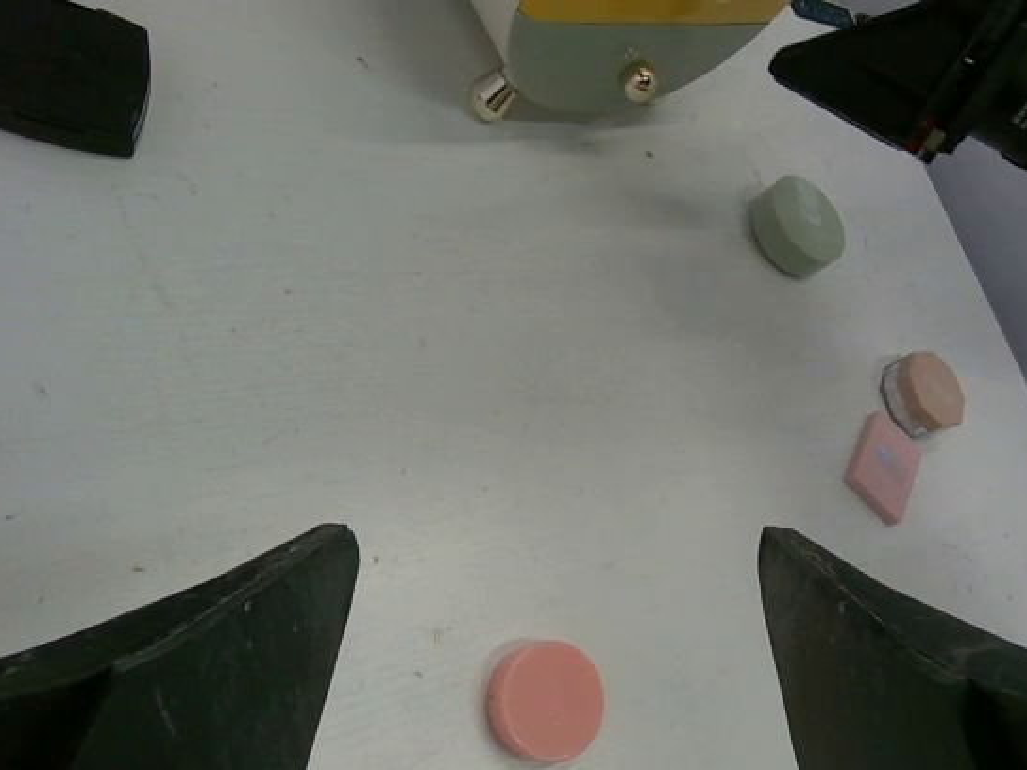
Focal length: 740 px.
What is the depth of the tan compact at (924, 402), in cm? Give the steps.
Actual size: about 6.3 cm
Endpoints: (904, 356), (937, 430)
Apparent size = sqrt((937 - 904)^2 + (430 - 356)^2) = 81 px
Distance = focal length * actual size / apparent size = 740 * 6.3 / 81 = 57.6 cm
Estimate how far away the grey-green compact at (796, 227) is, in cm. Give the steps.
Actual size: about 7.2 cm
Endpoints: (769, 186), (822, 266)
Apparent size = sqrt((822 - 769)^2 + (266 - 186)^2) = 96 px
Distance = focal length * actual size / apparent size = 740 * 7.2 / 96 = 55.5 cm
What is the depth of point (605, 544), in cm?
40.7
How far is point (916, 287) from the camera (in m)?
0.669
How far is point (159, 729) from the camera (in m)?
0.083
